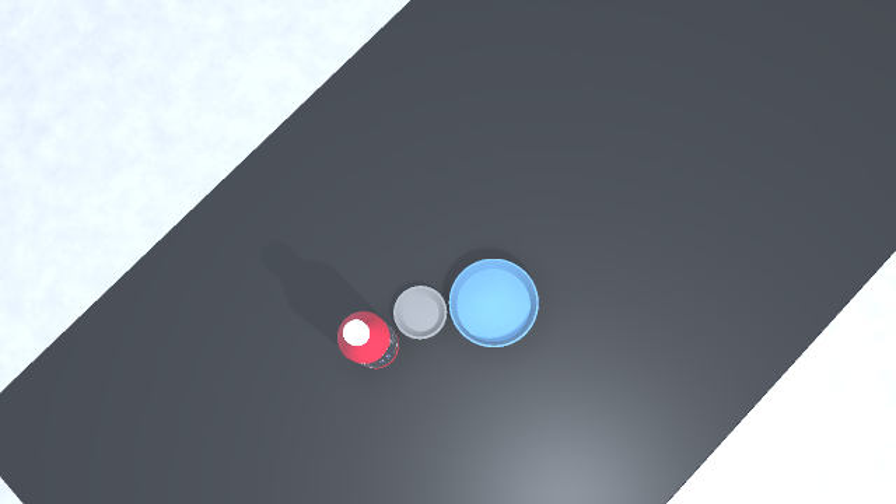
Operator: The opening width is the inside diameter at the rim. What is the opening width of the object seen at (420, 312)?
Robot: 7 centimetres.
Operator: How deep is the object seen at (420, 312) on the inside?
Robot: 1 centimetre.
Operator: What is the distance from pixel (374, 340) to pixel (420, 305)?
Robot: 16 centimetres.
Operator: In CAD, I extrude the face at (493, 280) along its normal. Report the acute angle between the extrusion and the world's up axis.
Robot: 0 deg.
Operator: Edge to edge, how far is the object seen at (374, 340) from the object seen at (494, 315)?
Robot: 8 centimetres.
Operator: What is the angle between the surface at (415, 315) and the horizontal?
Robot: 0 deg.
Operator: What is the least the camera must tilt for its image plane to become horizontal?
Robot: 12 deg.
